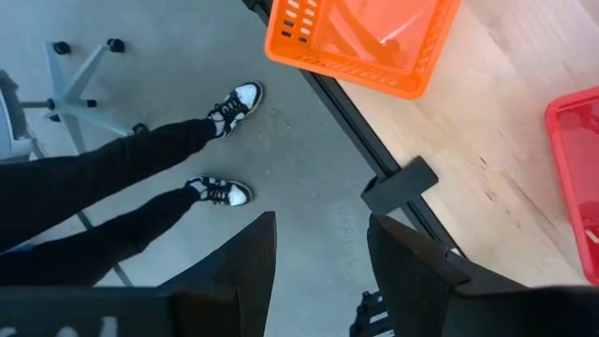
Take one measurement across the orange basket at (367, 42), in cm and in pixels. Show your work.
Actual span ≈ 11.3 cm
Edge pixels: (265, 49), (441, 49)
Span in pixels = 441 - 265 = 176 px
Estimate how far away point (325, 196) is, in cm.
115.2
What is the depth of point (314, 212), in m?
1.19
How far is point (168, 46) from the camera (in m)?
1.26
